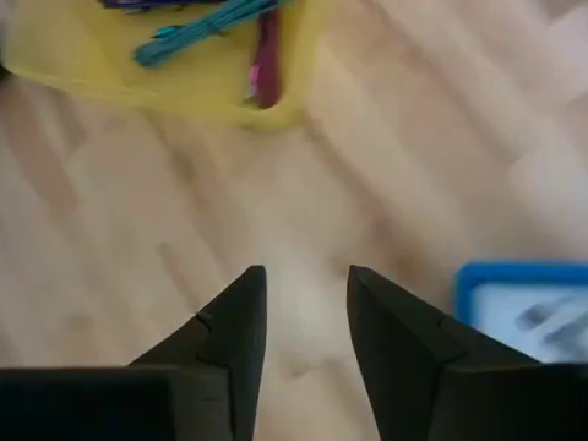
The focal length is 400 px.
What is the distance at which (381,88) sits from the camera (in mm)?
319

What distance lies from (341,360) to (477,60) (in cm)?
24.9

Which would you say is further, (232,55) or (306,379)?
(232,55)

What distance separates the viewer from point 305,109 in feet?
1.084

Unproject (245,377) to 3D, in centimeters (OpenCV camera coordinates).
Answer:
(-0.9, 2.7, 6.9)

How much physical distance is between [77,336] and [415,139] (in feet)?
1.113

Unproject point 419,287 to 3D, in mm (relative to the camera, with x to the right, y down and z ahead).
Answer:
(92, 49, 298)

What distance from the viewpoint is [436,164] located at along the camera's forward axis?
305 mm

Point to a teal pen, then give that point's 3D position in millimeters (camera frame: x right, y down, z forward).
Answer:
[202,30], at (-79, -164, 339)

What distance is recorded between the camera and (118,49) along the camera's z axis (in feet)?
1.234

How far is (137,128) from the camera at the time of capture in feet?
1.192

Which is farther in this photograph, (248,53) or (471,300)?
(248,53)

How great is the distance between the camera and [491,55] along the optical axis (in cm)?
30.4

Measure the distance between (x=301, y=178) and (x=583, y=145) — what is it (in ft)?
0.658

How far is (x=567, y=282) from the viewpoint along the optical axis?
256 mm

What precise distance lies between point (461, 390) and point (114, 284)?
1.150 feet

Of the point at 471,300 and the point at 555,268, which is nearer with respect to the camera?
the point at 555,268

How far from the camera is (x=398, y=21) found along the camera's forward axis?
32.1cm

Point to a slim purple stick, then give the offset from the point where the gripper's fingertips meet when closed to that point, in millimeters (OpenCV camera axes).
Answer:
[267,64], offset (-27, -147, 218)
